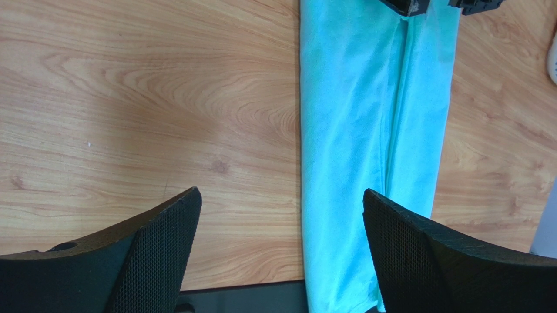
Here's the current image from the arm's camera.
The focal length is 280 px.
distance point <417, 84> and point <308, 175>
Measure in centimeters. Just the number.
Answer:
17.3
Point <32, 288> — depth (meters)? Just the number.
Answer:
0.051
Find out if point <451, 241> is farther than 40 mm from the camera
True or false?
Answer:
true
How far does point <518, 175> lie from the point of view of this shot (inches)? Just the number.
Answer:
20.7
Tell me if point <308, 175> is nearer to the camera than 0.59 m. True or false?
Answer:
true
